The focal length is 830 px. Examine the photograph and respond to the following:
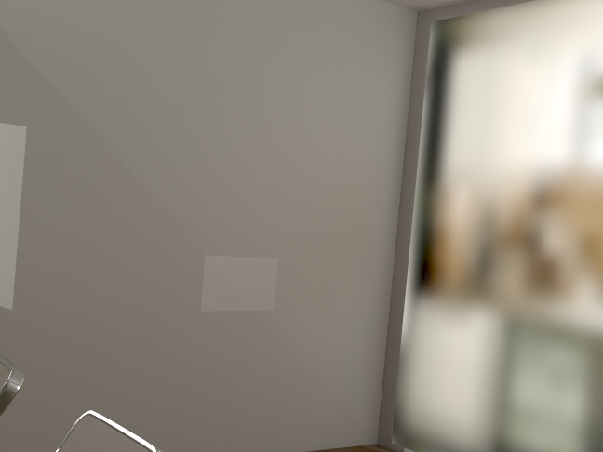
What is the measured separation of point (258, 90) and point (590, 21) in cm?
179

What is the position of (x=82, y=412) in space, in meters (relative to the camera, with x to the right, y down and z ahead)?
(-1.06, 0.91, 4.08)

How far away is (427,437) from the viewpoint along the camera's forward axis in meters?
4.81

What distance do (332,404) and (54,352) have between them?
1.74m

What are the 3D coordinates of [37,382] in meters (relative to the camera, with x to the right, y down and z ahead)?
(-1.23, 0.74, 3.95)

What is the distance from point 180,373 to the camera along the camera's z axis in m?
4.37

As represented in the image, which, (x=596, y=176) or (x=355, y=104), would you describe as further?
(x=355, y=104)

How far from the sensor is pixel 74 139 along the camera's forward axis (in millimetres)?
3999

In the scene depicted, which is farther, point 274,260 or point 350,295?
point 350,295

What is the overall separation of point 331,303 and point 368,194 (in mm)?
705

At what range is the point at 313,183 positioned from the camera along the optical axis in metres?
4.81

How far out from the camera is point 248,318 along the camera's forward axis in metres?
4.60

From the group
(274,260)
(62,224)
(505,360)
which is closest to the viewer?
(62,224)

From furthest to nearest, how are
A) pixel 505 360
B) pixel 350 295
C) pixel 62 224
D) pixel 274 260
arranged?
pixel 350 295 → pixel 274 260 → pixel 505 360 → pixel 62 224

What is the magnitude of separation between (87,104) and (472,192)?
2136mm

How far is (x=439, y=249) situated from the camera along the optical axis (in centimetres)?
486

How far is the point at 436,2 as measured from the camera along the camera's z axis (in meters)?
4.96

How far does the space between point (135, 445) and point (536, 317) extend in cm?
304

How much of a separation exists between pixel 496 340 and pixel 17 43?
2.83 meters

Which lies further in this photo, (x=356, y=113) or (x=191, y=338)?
(x=356, y=113)

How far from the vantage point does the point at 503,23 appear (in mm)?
4589

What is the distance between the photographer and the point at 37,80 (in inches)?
153

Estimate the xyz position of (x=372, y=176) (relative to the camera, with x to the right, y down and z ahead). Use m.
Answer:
(0.44, -0.31, 5.07)
